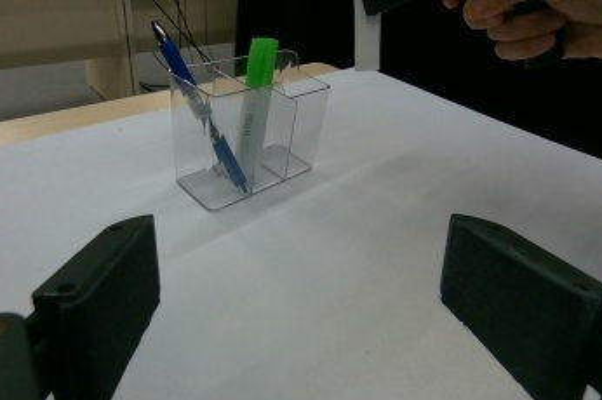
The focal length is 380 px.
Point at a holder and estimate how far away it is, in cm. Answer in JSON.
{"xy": [265, 119], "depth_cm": 29.3}
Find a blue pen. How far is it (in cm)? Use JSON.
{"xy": [200, 108], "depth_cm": 26.7}
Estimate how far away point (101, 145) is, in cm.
38.2
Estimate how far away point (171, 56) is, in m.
0.276
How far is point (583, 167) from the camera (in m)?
0.444
